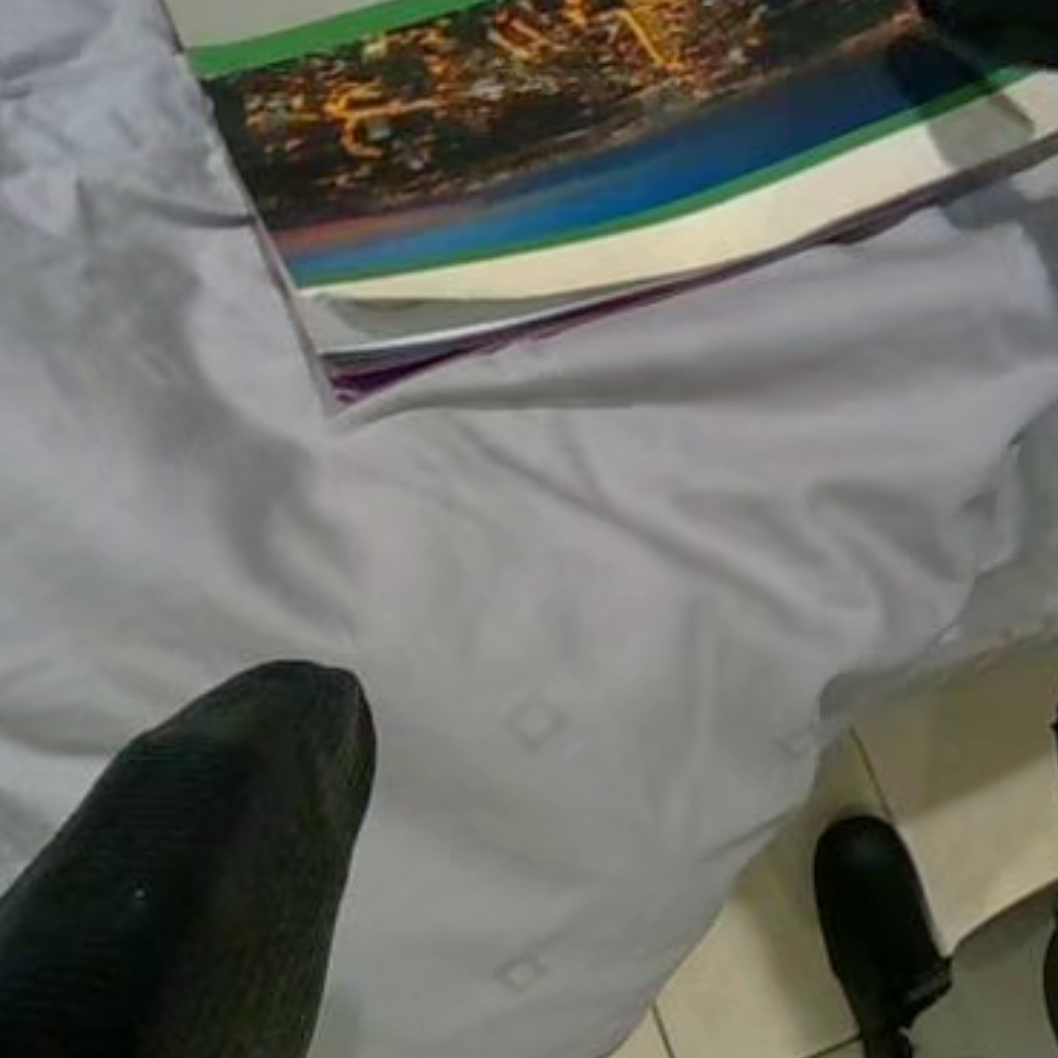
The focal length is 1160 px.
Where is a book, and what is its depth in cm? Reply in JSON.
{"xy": [497, 130], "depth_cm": 27.0}
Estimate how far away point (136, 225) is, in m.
0.244
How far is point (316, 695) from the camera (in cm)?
9.2
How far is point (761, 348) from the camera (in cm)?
26.5
